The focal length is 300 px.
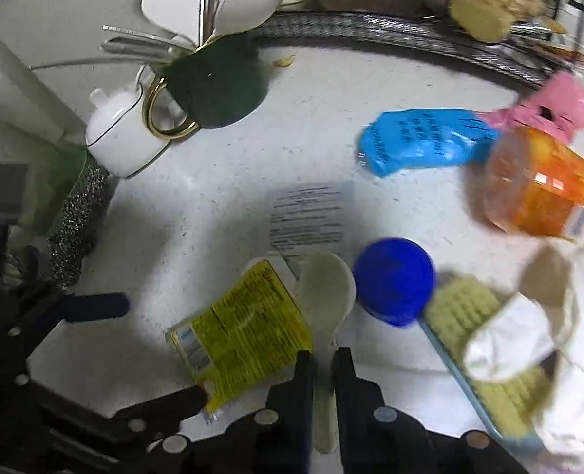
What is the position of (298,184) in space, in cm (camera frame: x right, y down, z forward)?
(0.4, -4.0, 22.1)

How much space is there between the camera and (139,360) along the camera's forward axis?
0.21m

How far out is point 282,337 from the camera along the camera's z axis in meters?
0.18

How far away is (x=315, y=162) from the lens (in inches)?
8.82

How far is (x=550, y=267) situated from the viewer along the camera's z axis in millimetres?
140

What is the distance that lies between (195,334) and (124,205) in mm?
177

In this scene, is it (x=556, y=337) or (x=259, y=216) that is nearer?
(x=556, y=337)

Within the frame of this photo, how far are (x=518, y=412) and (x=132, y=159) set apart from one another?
409 mm

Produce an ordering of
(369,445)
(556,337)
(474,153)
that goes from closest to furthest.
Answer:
(369,445) → (556,337) → (474,153)

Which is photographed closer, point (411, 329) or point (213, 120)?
point (411, 329)

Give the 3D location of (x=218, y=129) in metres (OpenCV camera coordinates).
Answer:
(-0.073, -0.108, 0.278)

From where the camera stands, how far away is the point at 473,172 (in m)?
0.18

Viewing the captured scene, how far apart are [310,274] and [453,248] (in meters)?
0.10

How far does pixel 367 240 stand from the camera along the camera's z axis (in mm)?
189

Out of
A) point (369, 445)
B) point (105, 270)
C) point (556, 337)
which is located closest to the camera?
point (369, 445)

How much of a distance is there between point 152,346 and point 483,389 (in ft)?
0.80

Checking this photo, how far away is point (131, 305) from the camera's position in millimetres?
236

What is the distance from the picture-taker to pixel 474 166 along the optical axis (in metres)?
0.19

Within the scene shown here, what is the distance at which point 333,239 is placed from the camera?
0.647 feet

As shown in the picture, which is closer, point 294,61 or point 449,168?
point 449,168

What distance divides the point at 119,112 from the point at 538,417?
17.27 inches

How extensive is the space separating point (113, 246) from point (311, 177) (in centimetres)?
21.5

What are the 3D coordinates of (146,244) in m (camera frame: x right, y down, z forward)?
(-0.135, 0.003, 0.253)
